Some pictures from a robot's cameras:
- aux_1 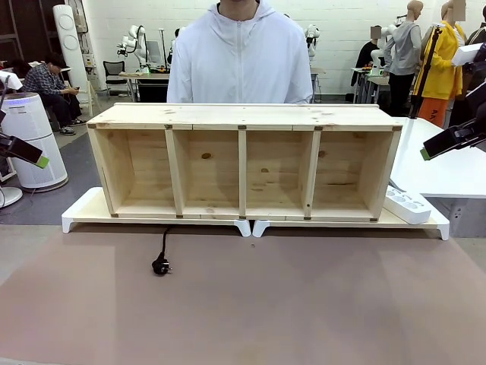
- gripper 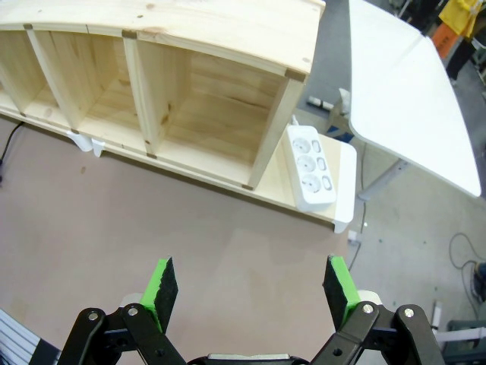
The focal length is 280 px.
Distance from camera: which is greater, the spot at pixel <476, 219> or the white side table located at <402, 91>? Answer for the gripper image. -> The spot at pixel <476, 219>.
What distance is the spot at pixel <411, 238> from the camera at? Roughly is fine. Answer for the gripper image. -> 66 inches.
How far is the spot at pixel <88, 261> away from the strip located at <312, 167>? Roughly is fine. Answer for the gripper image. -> 18 inches.
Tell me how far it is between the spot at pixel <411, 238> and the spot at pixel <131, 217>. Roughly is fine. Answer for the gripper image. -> 73 inches.
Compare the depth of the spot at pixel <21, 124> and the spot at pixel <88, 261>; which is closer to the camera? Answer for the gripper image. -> The spot at pixel <88, 261>.
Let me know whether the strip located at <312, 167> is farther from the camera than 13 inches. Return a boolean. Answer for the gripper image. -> True
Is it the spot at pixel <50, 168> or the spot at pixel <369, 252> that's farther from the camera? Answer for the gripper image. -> The spot at pixel <369, 252>.
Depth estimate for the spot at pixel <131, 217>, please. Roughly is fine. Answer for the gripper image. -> 20 inches.
